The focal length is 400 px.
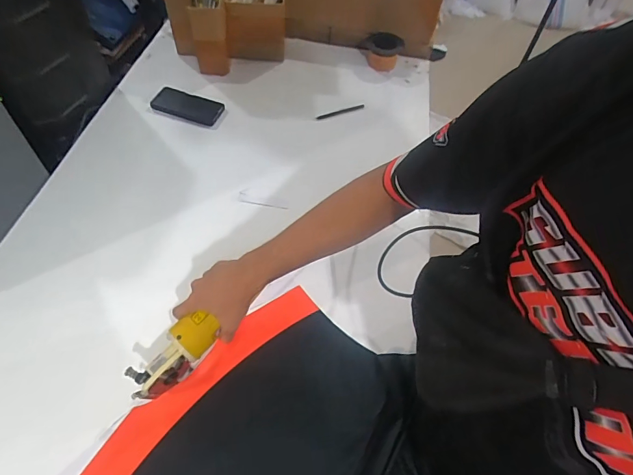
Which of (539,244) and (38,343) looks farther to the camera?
(38,343)

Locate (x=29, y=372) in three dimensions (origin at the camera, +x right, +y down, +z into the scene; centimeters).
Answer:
(-43.3, 20.4, 59.7)

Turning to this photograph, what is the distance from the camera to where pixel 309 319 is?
2.263ft

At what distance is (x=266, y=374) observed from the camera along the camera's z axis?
643 mm

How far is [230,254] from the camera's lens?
2.510 ft

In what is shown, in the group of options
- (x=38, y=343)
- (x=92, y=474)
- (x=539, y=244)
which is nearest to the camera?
(x=539, y=244)

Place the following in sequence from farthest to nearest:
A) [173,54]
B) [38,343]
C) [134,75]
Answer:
[173,54] > [134,75] > [38,343]

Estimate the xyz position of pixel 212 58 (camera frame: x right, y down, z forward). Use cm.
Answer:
(-27.6, -47.5, 105.2)

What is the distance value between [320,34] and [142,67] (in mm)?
512

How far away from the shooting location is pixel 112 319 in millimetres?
668

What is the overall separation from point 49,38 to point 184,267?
556 millimetres

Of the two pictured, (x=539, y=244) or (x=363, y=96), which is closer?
(x=539, y=244)

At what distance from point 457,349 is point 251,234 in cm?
52.1

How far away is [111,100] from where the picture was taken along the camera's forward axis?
37.60 inches

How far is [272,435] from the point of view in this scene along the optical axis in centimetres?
59.8

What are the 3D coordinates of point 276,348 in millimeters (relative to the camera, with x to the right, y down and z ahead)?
(-67, 186, 662)

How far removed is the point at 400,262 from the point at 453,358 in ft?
1.371

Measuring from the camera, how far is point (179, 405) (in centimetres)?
59.3

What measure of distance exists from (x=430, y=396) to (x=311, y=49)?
3.368 feet

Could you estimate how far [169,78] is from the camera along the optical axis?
1014mm

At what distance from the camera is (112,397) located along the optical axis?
1.935 ft

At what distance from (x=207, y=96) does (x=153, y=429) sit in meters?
0.760

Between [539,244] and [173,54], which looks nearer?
[539,244]
